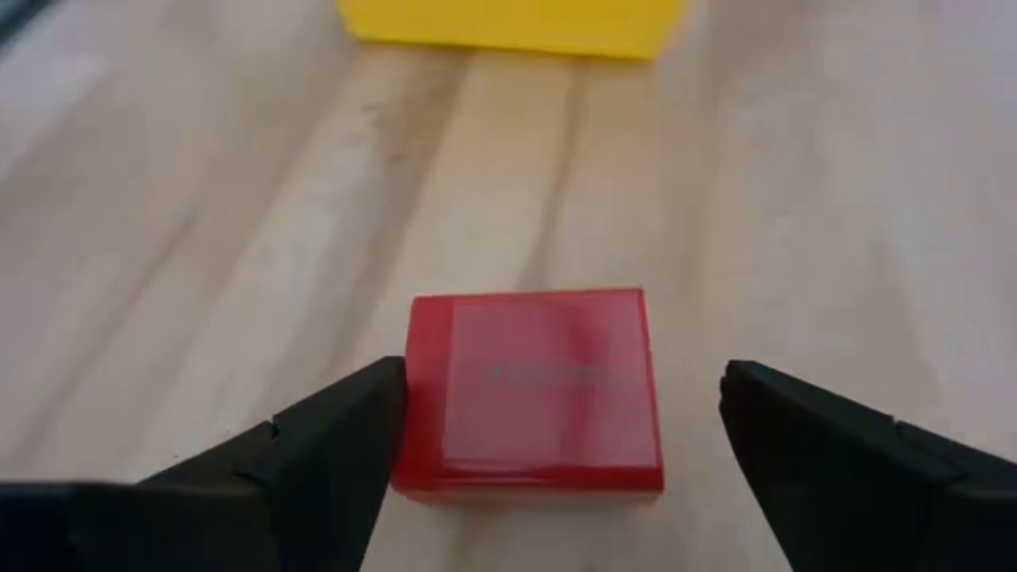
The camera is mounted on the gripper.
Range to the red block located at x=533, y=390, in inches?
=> 4.0 in.
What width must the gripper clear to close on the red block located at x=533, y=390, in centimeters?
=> 5.0 cm.
